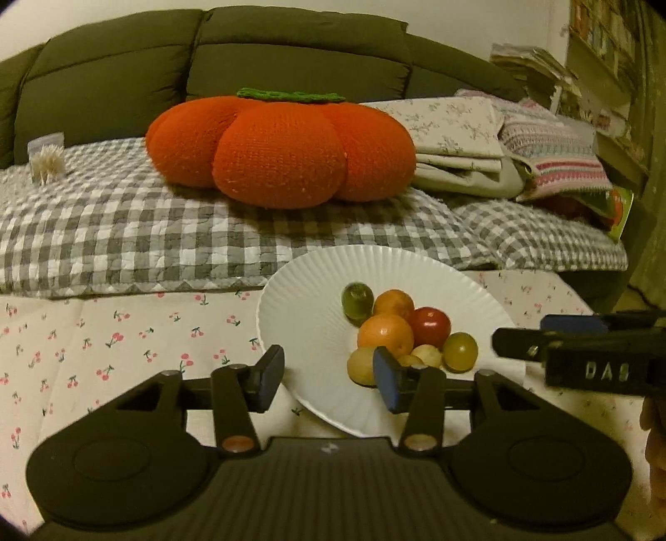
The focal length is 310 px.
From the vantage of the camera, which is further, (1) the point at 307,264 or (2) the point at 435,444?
(1) the point at 307,264

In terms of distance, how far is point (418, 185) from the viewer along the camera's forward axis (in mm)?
518

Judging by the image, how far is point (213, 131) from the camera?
260 mm

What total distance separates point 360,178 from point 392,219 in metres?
0.078

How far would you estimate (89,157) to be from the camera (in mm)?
458

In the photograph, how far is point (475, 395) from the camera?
3.38 inches

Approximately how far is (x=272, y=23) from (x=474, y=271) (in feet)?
2.558

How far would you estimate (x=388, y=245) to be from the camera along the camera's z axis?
1.098 ft

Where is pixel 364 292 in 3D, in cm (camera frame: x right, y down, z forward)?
(2.9, 1.0, 24.9)

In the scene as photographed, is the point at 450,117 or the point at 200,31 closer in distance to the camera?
the point at 450,117

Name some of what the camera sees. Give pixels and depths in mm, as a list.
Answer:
- white ribbed paper plate (308,291): 260 mm

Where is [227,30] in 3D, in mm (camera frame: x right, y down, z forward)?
(-266, -657, 587)

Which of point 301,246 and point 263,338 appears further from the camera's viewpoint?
point 301,246

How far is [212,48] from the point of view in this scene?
59.6 centimetres

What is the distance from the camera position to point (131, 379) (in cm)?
18.7

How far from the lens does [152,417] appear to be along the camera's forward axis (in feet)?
0.206

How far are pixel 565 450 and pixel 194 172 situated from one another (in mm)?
325

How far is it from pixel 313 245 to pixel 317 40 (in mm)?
666
